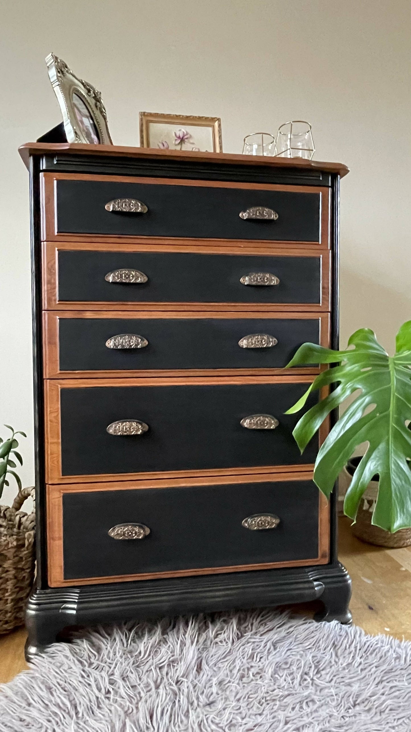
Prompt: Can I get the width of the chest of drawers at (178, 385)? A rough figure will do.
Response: 2 ft.

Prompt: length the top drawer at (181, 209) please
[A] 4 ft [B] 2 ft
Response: B

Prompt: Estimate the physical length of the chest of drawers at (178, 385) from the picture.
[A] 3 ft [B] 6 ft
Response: A

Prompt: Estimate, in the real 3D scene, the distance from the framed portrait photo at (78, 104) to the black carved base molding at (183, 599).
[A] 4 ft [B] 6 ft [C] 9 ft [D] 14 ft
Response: A

